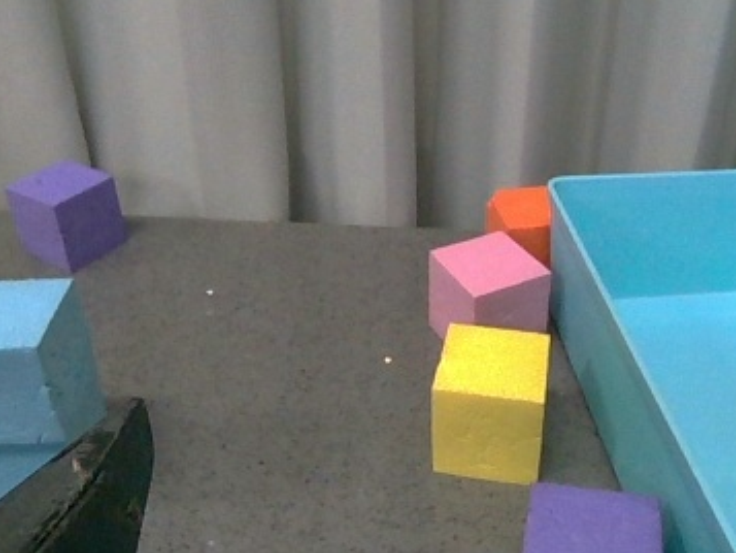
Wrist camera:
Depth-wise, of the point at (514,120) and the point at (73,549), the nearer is the point at (73,549).
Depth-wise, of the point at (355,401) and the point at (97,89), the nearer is the point at (355,401).
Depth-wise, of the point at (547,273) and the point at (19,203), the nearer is the point at (547,273).
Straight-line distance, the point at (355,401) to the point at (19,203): 32.4 cm.
